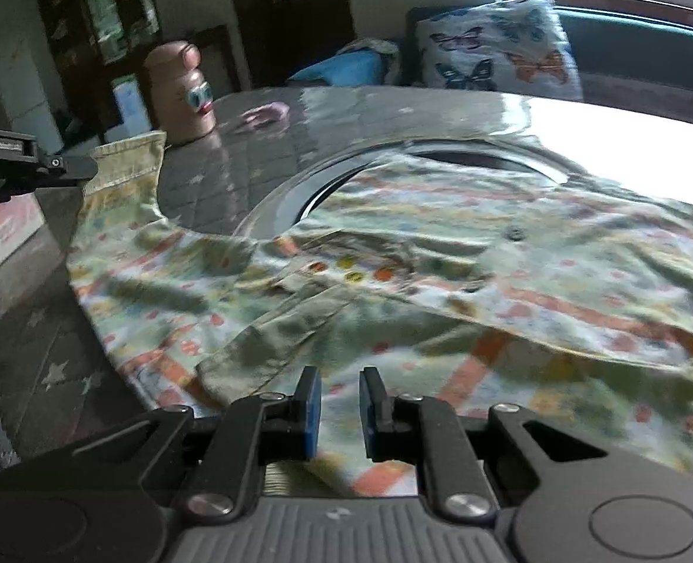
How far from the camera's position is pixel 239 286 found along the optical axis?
28.7cm

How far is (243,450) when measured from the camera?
7.4 cm

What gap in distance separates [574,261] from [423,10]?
6.437 ft

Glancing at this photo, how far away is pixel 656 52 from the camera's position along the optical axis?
4.057 ft

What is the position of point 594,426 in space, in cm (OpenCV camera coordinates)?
(11.1, 6.5, 16.4)

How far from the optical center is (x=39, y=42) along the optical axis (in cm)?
320.3

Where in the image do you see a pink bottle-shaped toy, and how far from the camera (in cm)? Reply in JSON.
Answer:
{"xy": [178, 93], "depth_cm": 56.6}

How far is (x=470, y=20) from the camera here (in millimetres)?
1483

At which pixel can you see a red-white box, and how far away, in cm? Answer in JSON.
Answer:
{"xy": [3, 234], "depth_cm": 41.3}

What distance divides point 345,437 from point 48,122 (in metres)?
4.823

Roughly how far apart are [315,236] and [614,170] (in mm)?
296

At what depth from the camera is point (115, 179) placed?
0.301 metres

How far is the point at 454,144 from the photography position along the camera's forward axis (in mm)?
447

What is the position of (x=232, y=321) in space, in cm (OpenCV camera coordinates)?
(-7.0, 2.5, 26.3)

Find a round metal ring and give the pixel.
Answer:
(314, 175)

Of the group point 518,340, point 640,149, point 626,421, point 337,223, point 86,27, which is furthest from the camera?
point 86,27

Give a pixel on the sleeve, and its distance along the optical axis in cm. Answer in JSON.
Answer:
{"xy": [129, 170], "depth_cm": 30.6}

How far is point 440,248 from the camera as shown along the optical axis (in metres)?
0.299

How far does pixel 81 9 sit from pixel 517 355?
15.741ft

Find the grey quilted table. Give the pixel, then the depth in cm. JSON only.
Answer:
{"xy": [232, 170], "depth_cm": 48.2}

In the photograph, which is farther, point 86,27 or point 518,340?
point 86,27

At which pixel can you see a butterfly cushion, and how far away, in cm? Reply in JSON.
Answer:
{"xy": [497, 46], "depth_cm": 142.7}

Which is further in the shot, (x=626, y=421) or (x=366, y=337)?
(x=366, y=337)
